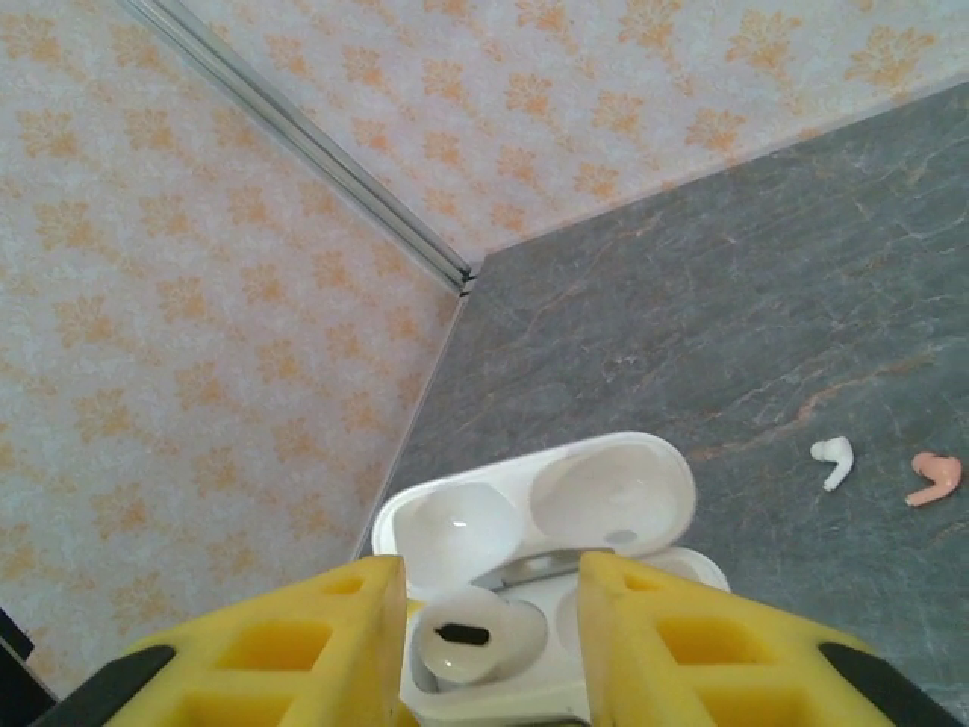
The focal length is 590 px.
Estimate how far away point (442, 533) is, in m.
0.111
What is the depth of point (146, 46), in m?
0.648
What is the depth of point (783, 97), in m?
0.516
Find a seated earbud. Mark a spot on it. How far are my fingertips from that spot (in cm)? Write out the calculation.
Where the fingertips would meet: at (492, 581), depth ≈ 9.3 cm
Seated earbud: at (462, 636), depth ≈ 10.1 cm
Forward = object depth - fingertip depth = 10.1 - 9.3 = 0.8 cm
Right of the fingertips ≈ -0.5 cm
Down from the fingertips ≈ 1.2 cm
Distance = √(forward² + right² + down²) = √(0.8² + (-0.5)² + 1.2²) = 1.5 cm
